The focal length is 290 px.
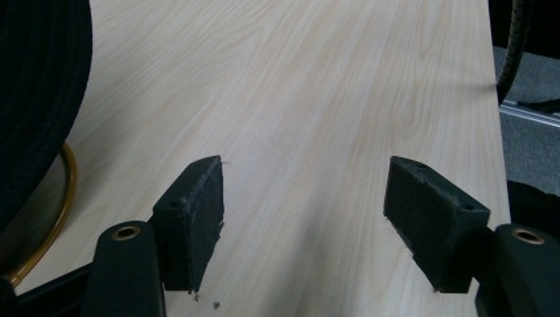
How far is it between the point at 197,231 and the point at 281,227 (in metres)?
0.099

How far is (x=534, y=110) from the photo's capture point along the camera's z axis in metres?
1.210

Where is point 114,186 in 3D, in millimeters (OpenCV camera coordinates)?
(-108, 18, 186)

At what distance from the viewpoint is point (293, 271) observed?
0.156 m

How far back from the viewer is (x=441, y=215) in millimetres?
75

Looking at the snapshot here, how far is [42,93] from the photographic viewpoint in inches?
4.84

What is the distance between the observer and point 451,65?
10.91 inches

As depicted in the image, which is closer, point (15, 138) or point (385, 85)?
point (15, 138)

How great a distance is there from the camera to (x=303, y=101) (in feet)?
0.789

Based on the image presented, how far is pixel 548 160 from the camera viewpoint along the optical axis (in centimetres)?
105.4

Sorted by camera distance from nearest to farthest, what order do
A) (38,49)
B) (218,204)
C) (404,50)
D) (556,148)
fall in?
(218,204) → (38,49) → (404,50) → (556,148)

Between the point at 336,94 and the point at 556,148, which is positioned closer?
the point at 336,94

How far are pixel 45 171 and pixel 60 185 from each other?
72 mm

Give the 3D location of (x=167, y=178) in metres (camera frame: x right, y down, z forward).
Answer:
(-0.075, 0.013, 0.190)

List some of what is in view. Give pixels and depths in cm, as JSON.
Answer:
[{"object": "cover", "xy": [33, 99], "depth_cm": 12.0}]

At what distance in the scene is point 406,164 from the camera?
0.096 m

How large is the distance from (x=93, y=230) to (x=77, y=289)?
0.126 metres

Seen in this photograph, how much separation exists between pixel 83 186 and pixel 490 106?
1.044 ft
